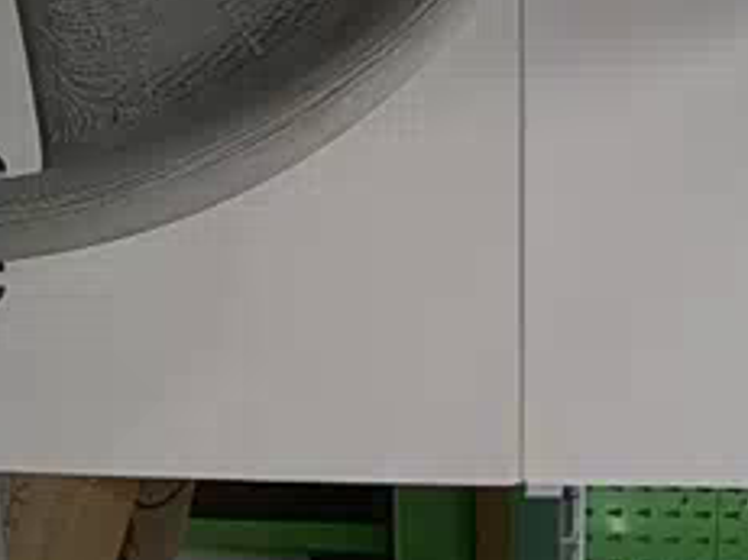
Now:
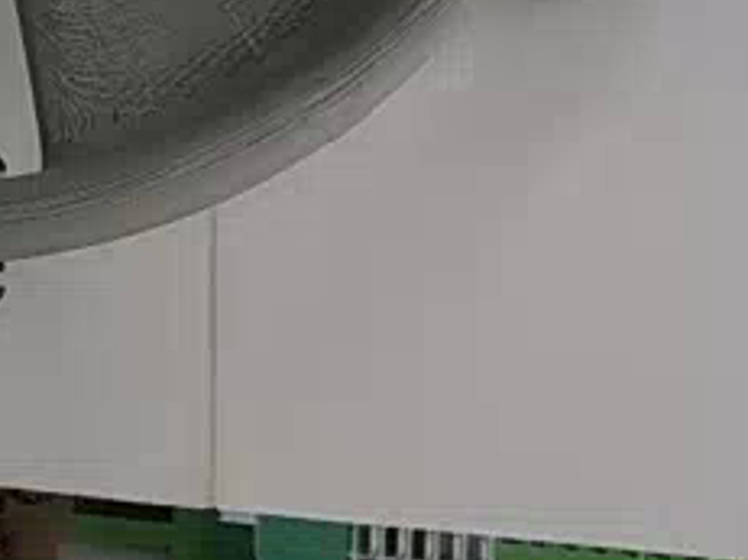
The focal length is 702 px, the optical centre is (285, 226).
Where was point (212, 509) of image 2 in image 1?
[520, 484]
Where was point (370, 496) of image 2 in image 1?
[681, 459]
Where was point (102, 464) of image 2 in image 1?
[408, 449]
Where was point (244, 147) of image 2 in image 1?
moved
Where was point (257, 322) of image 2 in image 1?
[567, 300]
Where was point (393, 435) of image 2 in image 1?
[703, 398]
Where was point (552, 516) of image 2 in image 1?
out of view
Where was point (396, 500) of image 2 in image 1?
[707, 460]
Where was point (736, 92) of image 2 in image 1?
out of view
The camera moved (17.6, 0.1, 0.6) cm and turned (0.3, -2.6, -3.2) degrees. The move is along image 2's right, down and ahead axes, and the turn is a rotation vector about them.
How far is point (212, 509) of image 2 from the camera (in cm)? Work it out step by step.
Same point in image 1: (520, 484)
Lens distortion: small
Without the rotation = (520, 484) rotated by (-0.3, 2.6, 3.2) degrees = (541, 506)
Disparity in x = 541 − 212 = 329 px
Pixels from centre = 541 − 285 = 256 px
Depth = (focal length × move right − pixels from centre × move ahead) ÷ disparity = (702 × 17.6 − 256 × 0.6) ÷ 329 = (12355.2 − 153.6) ÷ 329 = 12201.6 ÷ 329 = 37.1 cm
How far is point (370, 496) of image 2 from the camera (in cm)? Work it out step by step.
Same point in image 1: (681, 459)
Lens distortion: small
Without the rotation = (681, 459) rotated by (-0.3, 2.6, 3.2) degrees = (711, 493)
Disparity in x = 711 − 370 = 341 px
Pixels from centre = 711 − 285 = 426 px
Depth = (focal length × move right − pixels from centre × move ahead) ÷ disparity = (702 × 17.6 − 426 × 0.6) ÷ 341 = (12355.2 − 255.6) ÷ 341 = 12099.6 ÷ 341 = 35.5 cm
